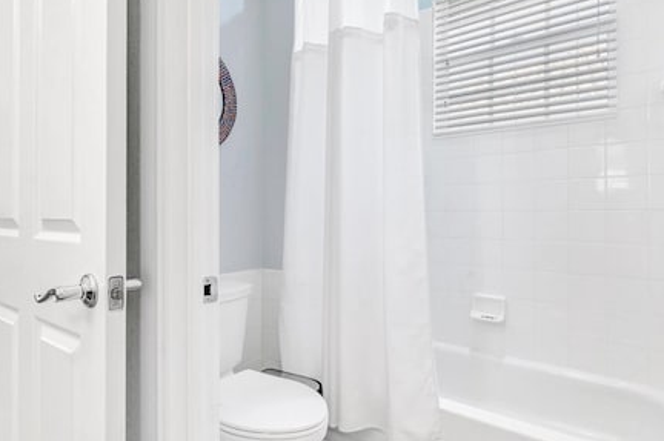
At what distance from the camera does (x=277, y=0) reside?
7.71ft

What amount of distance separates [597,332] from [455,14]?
4.86 ft

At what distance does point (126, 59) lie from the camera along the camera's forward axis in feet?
3.09

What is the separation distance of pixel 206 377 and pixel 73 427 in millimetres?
251

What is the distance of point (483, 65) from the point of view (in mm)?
2166

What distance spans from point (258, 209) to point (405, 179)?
33.4 inches

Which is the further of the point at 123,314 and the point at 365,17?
the point at 365,17

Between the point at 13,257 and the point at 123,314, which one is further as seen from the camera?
the point at 13,257

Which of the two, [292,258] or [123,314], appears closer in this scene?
[123,314]

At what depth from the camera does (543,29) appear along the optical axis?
2.02 m

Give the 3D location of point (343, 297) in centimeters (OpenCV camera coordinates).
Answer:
(4, 29, 186)

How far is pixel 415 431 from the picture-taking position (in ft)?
5.59

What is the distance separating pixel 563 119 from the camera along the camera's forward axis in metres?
1.96

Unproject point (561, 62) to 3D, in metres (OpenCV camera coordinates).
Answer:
(0.91, -0.63, 1.97)

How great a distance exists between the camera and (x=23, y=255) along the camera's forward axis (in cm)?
106

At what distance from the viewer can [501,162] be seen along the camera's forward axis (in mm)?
2121

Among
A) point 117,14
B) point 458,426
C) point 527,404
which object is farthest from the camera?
point 527,404

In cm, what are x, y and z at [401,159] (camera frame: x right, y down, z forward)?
(25, -22, 178)

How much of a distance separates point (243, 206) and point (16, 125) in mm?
1217

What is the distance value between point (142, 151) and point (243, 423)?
32.0 inches

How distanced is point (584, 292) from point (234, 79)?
173 cm

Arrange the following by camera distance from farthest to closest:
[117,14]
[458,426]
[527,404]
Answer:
[527,404] → [458,426] → [117,14]

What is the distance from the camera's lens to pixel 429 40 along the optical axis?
232cm
